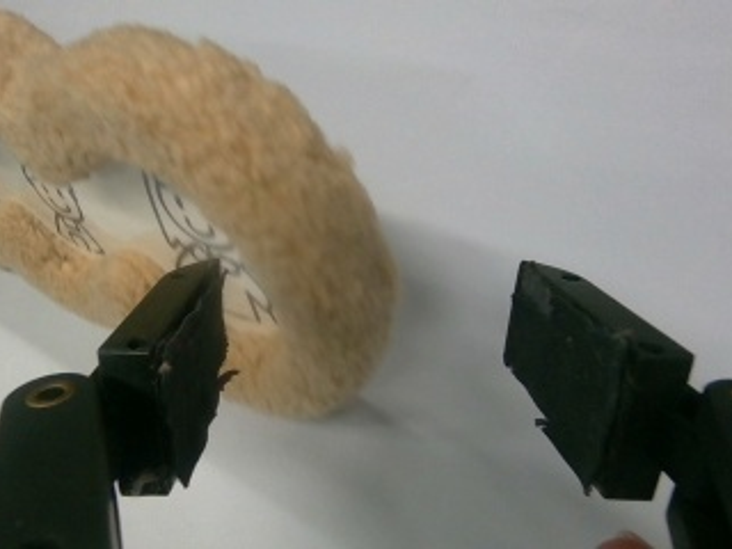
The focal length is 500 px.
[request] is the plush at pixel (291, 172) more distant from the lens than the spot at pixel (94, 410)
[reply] yes
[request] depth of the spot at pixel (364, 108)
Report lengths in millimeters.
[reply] 273 mm
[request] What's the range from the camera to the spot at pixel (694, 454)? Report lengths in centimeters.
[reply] 6.8 cm
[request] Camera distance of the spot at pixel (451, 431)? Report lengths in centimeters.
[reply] 17.8 cm
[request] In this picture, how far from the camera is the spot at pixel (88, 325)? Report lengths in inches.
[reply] 8.8 in
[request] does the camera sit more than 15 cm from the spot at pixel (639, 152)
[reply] yes
